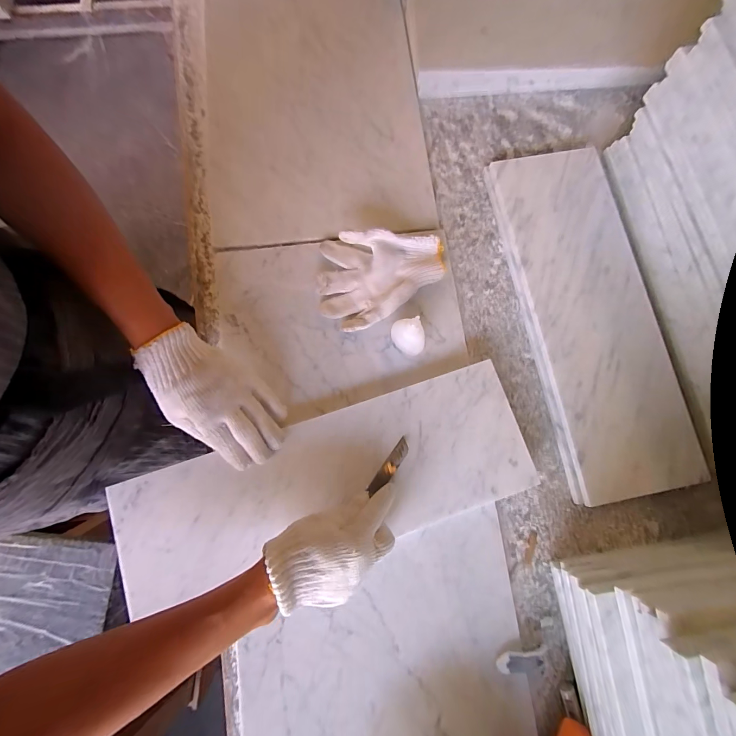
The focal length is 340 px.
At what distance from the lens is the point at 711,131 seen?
1.176 feet

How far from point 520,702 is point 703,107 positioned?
660 millimetres

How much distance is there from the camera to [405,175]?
472 millimetres

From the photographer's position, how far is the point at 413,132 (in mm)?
482

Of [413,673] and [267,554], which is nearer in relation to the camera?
[267,554]

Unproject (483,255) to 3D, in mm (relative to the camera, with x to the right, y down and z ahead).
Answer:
(157, -152, 462)

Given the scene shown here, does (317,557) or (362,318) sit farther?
(362,318)

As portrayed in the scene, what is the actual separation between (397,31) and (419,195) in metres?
0.28

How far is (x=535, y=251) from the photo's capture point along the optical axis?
43.6 cm

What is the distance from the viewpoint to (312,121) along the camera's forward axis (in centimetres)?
49.9

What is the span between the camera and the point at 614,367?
419mm

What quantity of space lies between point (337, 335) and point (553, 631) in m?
0.42

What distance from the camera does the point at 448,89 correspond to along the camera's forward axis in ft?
1.63

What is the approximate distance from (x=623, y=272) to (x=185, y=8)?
0.77 metres

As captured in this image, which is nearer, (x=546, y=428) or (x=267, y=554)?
(x=267, y=554)

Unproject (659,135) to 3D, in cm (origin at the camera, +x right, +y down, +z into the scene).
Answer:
(34.6, -27.6, 40.4)

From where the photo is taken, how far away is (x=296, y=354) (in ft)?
1.38

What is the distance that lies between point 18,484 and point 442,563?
1.321ft

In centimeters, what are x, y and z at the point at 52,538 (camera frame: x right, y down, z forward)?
(-48.8, 26.4, 52.8)

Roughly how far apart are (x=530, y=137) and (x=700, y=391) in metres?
0.41

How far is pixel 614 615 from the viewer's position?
0.945 feet
